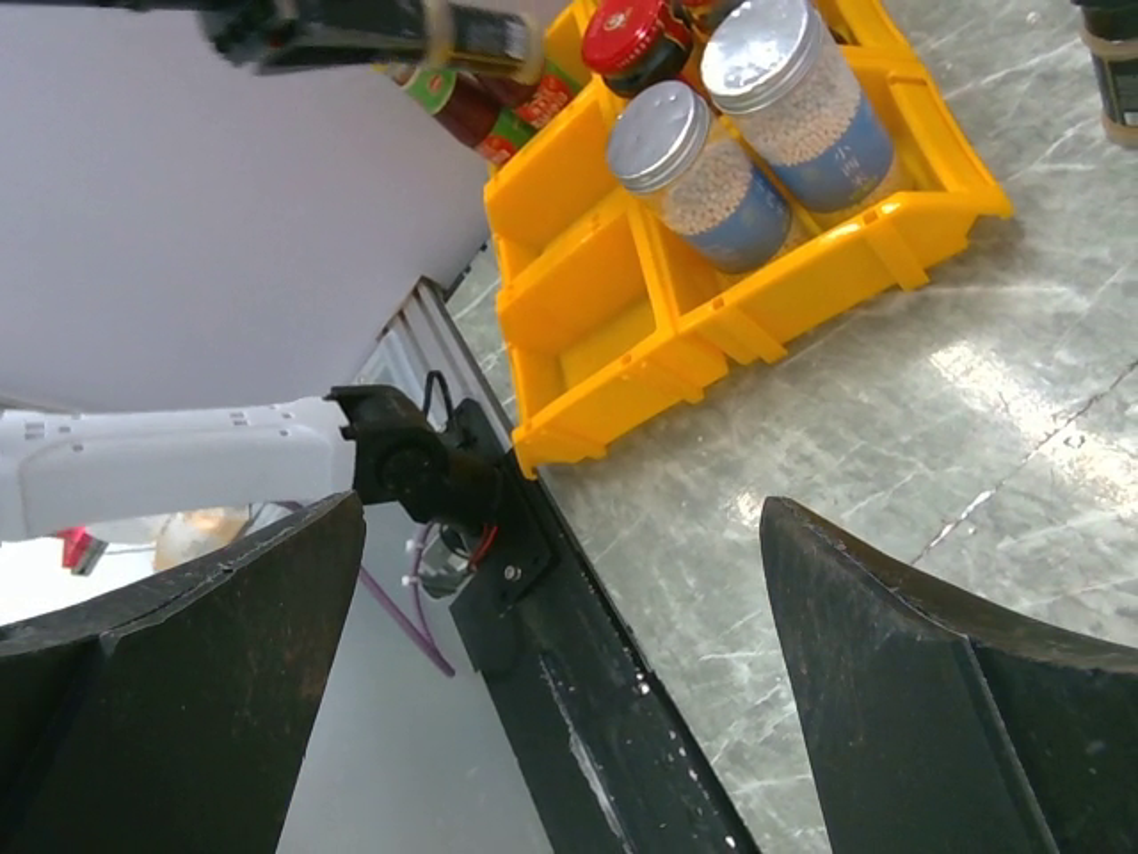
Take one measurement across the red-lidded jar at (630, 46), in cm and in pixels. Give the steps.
True span ≈ 7.0 cm
Edges: (582, 53), (693, 39)
Span in the image = √((693 − 582)² + (53 − 39)²) = 112 px
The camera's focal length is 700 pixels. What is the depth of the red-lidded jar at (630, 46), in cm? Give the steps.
Depth = focal length × true span / span in the image = 700 × 7.0 / 112 = 43.8 cm
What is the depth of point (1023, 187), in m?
0.376
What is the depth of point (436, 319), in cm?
73.5
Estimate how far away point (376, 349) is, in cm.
80.7
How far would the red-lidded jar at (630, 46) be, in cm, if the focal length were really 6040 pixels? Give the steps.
Depth = focal length × true span / span in the image = 6040 × 7.0 / 112 = 377.5 cm
